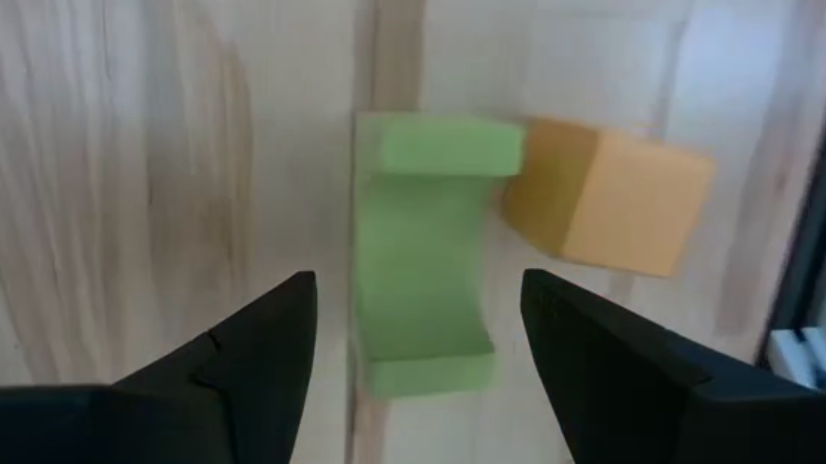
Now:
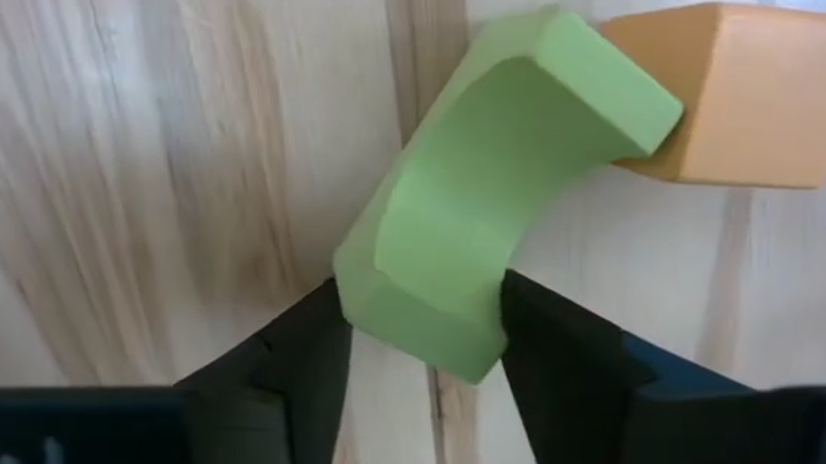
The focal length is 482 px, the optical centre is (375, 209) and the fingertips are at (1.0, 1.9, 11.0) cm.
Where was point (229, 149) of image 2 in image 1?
[202, 183]
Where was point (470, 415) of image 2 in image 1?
[380, 430]
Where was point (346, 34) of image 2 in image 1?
[316, 104]
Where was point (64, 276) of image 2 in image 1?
[38, 264]
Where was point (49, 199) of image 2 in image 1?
[37, 196]
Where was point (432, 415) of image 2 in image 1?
[346, 427]
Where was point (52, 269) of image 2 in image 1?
[29, 256]
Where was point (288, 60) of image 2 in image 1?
[265, 117]
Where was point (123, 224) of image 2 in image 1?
[100, 228]
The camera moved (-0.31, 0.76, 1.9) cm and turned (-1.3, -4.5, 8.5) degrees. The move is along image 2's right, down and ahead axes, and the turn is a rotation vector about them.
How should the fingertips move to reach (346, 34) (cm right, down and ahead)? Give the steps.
Match in image 1: (316, 104)
Lens distortion: small
Corrected for the turn = (316, 104) rotated by (1.3, 4.5, -8.5) degrees = (338, 100)
Disparity in y = 100 - 34 = 66 px
Pixels from centre = 100 - 209 = -109 px
Depth = (focal length * move down - pixels from centre * move ahead) / disparity = (482 * 0.76 - (-109) * 1.9) / 66 = (366.32 - (-207.1)) / 66 = 573.42 / 66 = 8.7 cm
Right of the camera = (x - centre x) * depth / focal length = (346 - 375) * 8.7 / 482 = -0.5 cm
Down from the camera = (y - centre y) * depth / focal length = (34 - 209) * 8.7 / 482 = -3.2 cm
Offset = (right, down, depth) - fingertips = (-0.5, -3.2, 8.7) - (1.0, 1.9, 11.0) = (-1.5, -5.1, -2.3) cm
Between the fingers? no
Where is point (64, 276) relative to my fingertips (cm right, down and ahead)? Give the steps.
Match in image 1: (38, 264)
Lens distortion: small
Corrected for the turn = (38, 264) rotated by (1.3, 4.5, -8.5) degrees = (103, 295)
Disparity in x = 103 - 64 = 39 px
Pixels from centre = 103 - 375 = -272 px
Depth = (focal length * move right - pixels from centre * move ahead) / disparity = (482 * (-0.31) - (-272) * 1.9) / 39 = (-149.42 - (-516.8)) / 39 = 367.38 / 39 = 9.4 cm
Right of the camera = (x - centre x) * depth / focal length = (64 - 375) * 9.4 / 482 = -6.1 cm
Down from the camera = (y - centre y) * depth / focal length = (276 - 209) * 9.4 / 482 = 1.3 cm
Offset = (right, down, depth) - fingertips = (-6.1, 1.3, 9.4) - (1.0, 1.9, 11.0) = (-7.1, -0.6, -1.6) cm
Between the fingers? no
